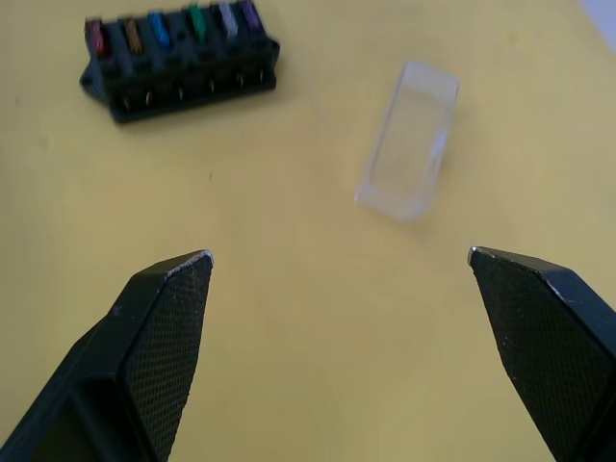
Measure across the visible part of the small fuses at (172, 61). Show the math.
Physical size ≈ 10.6 cm
Endpoints: (81, 74), (279, 47)
Size in the image = √((279 - 81)² + (74 - 47)²) = 200 px
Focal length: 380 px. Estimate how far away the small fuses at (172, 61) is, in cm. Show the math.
Distance = focal length · physical size / size in the image = 380 · 10.6 / 200 = 20.1 cm
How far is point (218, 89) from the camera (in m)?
0.213
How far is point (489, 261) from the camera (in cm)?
9.4
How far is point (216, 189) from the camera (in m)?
0.207
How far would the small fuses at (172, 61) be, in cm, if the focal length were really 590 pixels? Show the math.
Distance = focal length · physical size / size in the image = 590 · 10.6 / 200 = 31.3 cm
